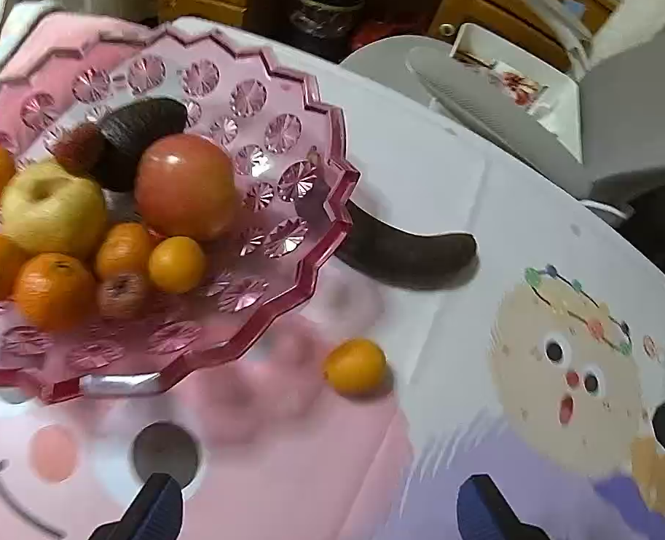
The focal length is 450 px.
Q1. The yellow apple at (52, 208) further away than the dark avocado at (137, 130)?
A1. No.

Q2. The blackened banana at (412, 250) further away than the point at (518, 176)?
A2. No.

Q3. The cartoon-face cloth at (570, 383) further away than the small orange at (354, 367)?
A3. Yes.

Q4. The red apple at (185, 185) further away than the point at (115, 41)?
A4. No.

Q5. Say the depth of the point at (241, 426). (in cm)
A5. 24.4 centimeters.

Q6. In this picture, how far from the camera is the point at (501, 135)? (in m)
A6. 0.414 meters.

